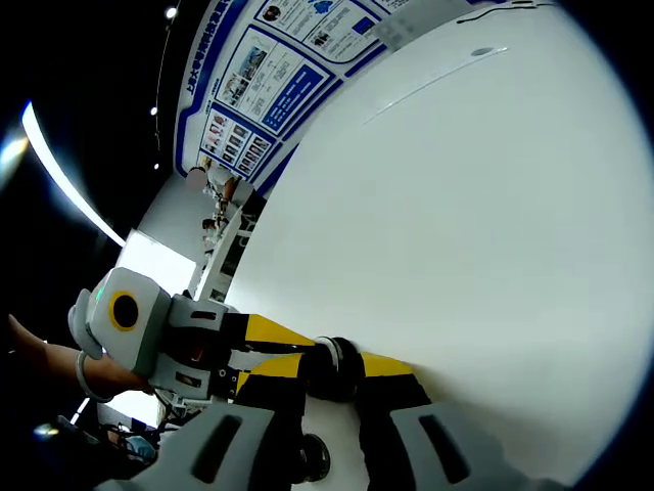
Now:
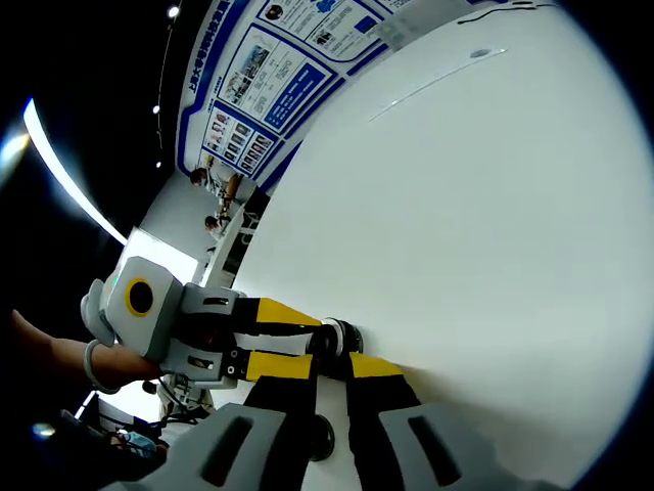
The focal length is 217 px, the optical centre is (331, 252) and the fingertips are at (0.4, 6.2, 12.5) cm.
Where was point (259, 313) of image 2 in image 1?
[248, 331]
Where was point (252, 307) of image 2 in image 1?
[241, 324]
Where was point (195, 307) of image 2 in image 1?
[183, 321]
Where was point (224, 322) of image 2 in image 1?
[212, 338]
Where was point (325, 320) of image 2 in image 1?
[318, 339]
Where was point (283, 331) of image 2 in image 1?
[274, 350]
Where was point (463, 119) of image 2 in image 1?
[465, 119]
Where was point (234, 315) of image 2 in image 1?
[222, 331]
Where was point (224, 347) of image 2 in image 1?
[212, 365]
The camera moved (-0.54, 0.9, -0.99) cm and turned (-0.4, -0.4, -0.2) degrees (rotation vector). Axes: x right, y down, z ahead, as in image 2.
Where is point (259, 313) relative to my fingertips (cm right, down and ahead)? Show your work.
Same point in image 1: (248, 331)
Lens distortion: too large to triangulate
Depth by eye ≈ 14.3 cm
Right of the camera ≈ -5.1 cm
Down from the camera ≈ 4.3 cm
From the fingertips = (right, down, depth) - fingertips = (-5.1, 4.3, 14.3) - (0.4, 6.2, 12.5) = (-5.5, -1.9, 1.8) cm
Is that point where the fingertips would close? no
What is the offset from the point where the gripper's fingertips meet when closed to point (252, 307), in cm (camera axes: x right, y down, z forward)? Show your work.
Same point in image 1: (241, 324)
Lens distortion: too large to triangulate
Depth by eye ≈ 14.7 cm
Right of the camera ≈ -5.7 cm
Down from the camera ≈ 4.0 cm
From the fingertips = (right, down, depth) - fingertips = (-5.7, 4.0, 14.7) - (0.4, 6.2, 12.5) = (-6.1, -2.2, 2.2) cm
Is that point where the fingertips would close? no
